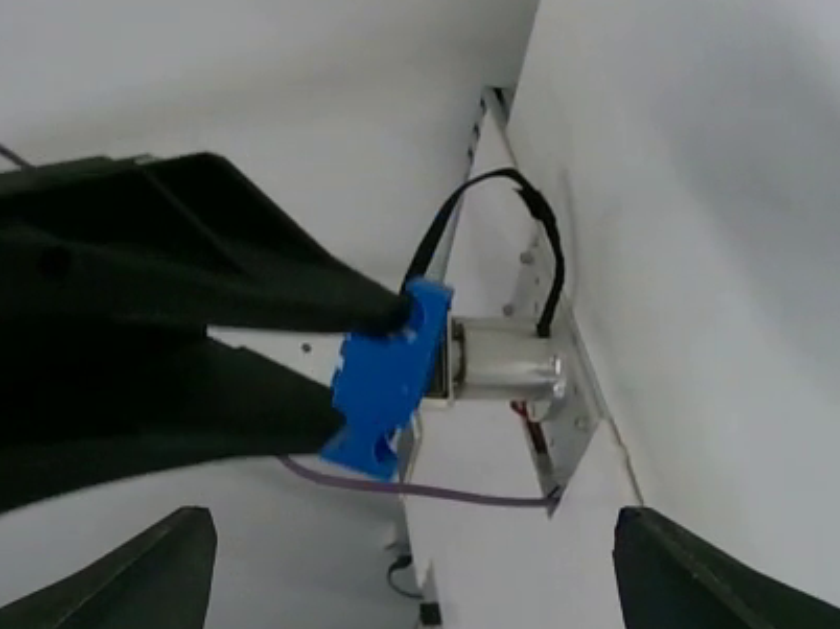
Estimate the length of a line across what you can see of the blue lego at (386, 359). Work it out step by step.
True size ~ 5.0 cm
Endpoints: (348, 468), (415, 281)
Apparent size = sqrt((415 - 348)**2 + (468 - 281)**2) = 199 px
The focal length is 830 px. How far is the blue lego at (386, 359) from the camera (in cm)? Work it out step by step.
Distance from the camera = focal length * true size / apparent size = 830 * 5.0 / 199 = 20.9 cm
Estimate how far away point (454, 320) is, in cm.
63.5
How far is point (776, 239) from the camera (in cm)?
38.7
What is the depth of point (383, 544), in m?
1.509
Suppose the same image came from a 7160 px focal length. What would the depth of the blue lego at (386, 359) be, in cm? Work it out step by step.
Distance from the camera = focal length * true size / apparent size = 7160 * 5.0 / 199 = 179.9 cm
